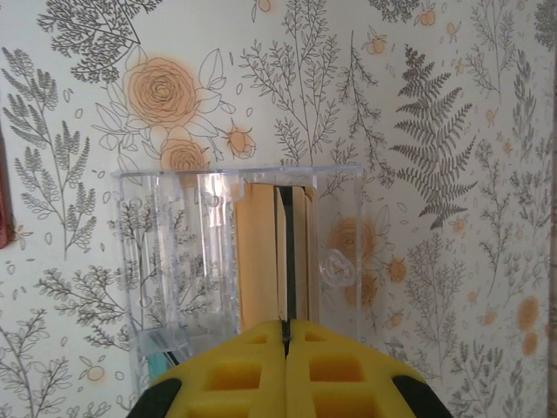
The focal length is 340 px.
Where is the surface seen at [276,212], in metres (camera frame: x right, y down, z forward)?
(-0.002, 0.001, 0.149)

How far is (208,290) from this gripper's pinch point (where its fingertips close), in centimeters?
14.2

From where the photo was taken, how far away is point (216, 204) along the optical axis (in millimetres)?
221

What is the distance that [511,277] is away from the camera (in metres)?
0.362

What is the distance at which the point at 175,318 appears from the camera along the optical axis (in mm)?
219

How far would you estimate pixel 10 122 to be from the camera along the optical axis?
173 mm

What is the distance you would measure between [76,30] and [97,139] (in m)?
0.058

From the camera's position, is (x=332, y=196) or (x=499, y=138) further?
(x=499, y=138)

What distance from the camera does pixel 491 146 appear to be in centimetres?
32.4

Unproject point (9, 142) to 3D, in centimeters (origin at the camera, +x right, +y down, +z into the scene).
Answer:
(-14.0, -3.4, 17.3)

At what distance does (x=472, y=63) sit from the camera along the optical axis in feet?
0.986

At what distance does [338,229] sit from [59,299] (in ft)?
0.619

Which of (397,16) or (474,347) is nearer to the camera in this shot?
(397,16)

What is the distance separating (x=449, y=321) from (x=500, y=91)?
227 millimetres

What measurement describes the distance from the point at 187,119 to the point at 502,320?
38.0 cm

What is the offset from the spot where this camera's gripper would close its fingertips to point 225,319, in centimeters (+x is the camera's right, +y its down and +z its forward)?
(-3.9, 4.0, 13.9)

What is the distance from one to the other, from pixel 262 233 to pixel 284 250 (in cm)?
1.7

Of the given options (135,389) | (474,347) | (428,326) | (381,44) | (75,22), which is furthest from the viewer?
(474,347)

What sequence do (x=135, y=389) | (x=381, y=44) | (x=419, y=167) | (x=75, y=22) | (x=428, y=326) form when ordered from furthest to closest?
1. (x=428, y=326)
2. (x=419, y=167)
3. (x=381, y=44)
4. (x=135, y=389)
5. (x=75, y=22)

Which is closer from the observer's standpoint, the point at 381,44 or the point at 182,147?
the point at 182,147

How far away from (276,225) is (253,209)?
0.057 feet

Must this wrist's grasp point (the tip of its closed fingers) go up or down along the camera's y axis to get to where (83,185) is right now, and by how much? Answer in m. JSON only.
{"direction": "up", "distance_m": 0.049}

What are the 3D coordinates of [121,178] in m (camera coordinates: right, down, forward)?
(-0.093, -0.018, 0.197)

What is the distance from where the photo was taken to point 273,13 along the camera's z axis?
222 millimetres

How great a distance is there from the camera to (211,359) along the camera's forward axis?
0.071 metres

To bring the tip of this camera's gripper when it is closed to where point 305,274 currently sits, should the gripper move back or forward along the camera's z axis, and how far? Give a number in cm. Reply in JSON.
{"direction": "forward", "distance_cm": 5.3}

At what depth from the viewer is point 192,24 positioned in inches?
7.99
